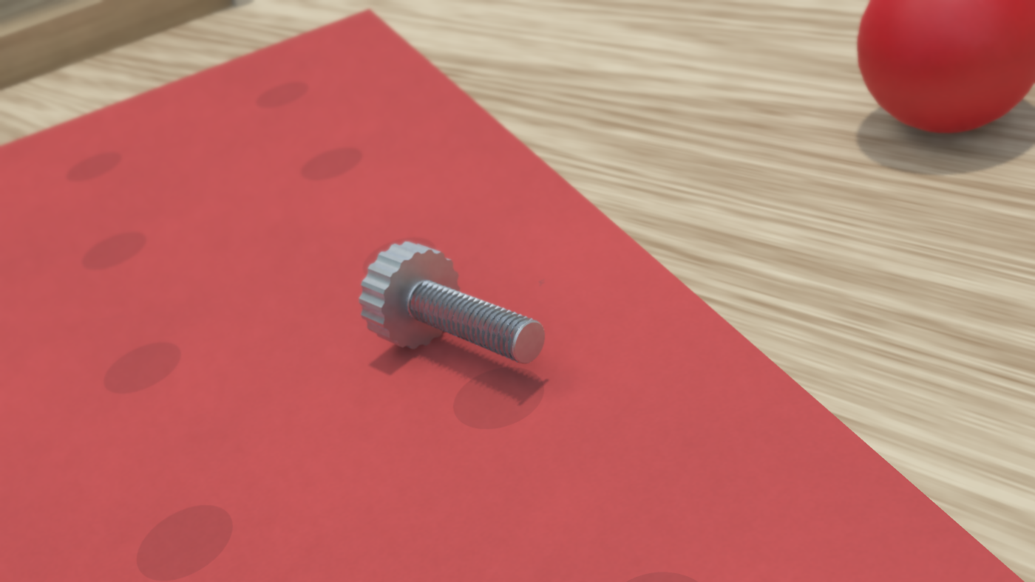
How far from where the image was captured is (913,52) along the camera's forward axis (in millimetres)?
219

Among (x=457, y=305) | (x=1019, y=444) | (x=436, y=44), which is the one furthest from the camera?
(x=436, y=44)

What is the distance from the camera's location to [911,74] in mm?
221

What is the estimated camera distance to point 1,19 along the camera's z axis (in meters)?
0.42

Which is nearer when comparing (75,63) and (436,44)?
(436,44)

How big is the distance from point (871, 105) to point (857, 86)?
0.01 meters

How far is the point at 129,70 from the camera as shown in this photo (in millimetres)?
391

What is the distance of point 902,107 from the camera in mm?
228

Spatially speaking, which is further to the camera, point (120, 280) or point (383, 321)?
point (120, 280)

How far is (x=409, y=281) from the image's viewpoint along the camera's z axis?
8.25 inches

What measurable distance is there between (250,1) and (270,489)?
27.4cm

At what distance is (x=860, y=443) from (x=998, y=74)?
0.288ft

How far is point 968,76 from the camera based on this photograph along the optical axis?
217 mm

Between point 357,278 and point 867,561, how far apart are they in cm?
12.7

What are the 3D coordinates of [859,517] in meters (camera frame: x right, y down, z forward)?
(0.048, 0.032, 0.160)

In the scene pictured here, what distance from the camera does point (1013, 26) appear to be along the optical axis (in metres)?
0.21

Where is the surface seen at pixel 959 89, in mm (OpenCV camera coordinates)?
(84, -38, 218)
